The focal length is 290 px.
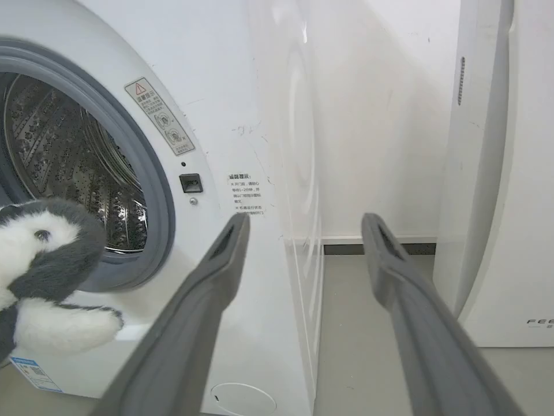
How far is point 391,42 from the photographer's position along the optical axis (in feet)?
2.09

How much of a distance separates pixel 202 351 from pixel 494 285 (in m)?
0.58

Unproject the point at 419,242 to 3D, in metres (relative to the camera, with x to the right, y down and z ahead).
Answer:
(0.441, 0.106, 0.849)

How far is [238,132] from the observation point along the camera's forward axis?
26.7cm

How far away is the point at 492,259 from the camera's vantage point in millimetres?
448

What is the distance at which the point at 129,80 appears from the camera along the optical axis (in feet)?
0.94

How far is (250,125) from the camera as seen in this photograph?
26.2 centimetres

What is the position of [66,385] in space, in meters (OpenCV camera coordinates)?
(-0.432, 0.363, 0.600)

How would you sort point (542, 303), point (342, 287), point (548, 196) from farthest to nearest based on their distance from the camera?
point (342, 287)
point (542, 303)
point (548, 196)

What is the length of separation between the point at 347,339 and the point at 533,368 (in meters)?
0.38

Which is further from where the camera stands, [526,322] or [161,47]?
[526,322]

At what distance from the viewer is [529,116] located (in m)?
0.34

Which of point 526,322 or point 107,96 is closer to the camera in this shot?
point 107,96

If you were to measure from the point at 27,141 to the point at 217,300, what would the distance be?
59.4cm

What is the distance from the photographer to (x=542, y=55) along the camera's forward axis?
0.31 meters

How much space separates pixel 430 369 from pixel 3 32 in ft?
1.45

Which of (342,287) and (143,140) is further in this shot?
(342,287)

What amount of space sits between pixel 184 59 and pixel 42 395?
822 mm

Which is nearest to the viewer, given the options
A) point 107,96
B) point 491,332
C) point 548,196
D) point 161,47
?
point 161,47

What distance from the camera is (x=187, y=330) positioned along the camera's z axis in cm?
6.8

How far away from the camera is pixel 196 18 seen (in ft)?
0.76

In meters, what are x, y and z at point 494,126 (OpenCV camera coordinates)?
(0.322, -0.121, 0.390)

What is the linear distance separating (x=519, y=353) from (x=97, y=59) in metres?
0.86
